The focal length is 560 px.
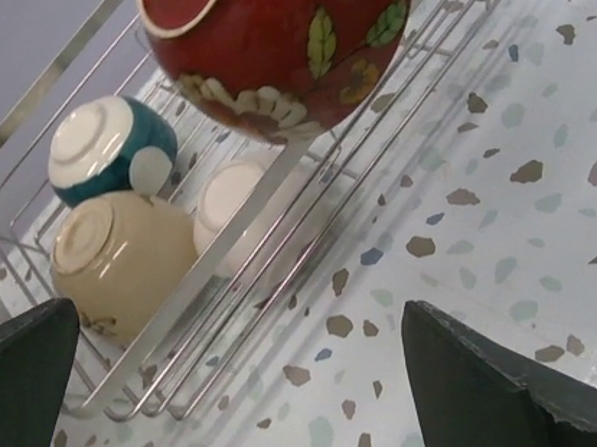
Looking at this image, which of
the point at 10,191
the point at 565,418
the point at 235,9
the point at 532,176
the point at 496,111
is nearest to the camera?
the point at 565,418

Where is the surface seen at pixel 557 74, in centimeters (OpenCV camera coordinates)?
(16.7, -9.7, 37.0)

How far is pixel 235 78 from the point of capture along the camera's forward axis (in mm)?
202

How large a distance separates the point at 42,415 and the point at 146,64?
56.5 cm

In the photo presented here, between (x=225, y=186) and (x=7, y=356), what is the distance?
0.871ft

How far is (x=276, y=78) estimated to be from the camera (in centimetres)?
20.0

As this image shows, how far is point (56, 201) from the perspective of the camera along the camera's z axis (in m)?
0.587

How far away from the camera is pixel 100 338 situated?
454 mm

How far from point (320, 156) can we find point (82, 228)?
0.183 metres

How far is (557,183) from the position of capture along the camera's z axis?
1.095ft

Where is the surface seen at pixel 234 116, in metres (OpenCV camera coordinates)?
(-0.026, -0.043, 0.225)

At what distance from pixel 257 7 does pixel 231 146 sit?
1.015 feet

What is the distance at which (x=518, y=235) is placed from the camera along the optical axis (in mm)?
330

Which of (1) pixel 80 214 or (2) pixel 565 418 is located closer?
(2) pixel 565 418

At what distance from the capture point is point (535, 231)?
1.072 ft

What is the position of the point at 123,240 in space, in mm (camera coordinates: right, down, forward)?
(-116, 11, 367)

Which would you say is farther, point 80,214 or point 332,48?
point 80,214

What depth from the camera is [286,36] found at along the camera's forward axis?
0.624 feet

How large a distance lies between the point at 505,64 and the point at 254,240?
0.214m

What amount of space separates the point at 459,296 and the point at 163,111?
36.8 centimetres

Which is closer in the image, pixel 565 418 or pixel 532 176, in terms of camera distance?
pixel 565 418

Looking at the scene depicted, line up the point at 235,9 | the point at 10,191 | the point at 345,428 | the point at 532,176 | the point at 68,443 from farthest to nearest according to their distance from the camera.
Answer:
the point at 10,191 → the point at 68,443 → the point at 532,176 → the point at 345,428 → the point at 235,9

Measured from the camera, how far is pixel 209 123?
52.3 centimetres
